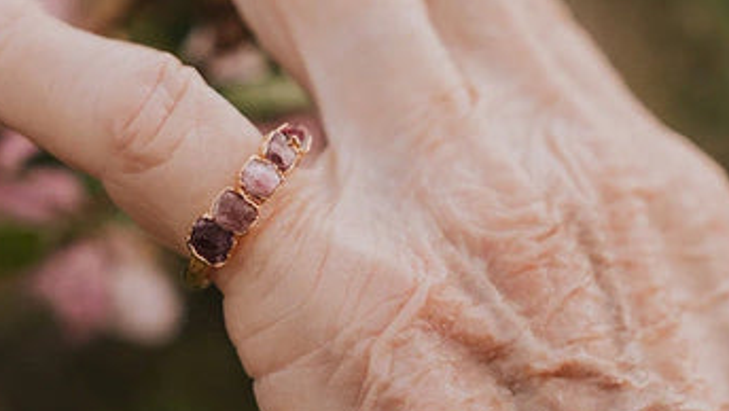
excess range of the surface at (15, 238) relative to the stackable ring at (242, 202):
5 cm.
excess range of the surface at (7, 208) relative to the surface at (155, 143):
5 cm.
depth reading for the surface at (265, 359):
20 cm.
3D distance between the surface at (15, 238) and the stackable ring at (242, 202):
6 cm.
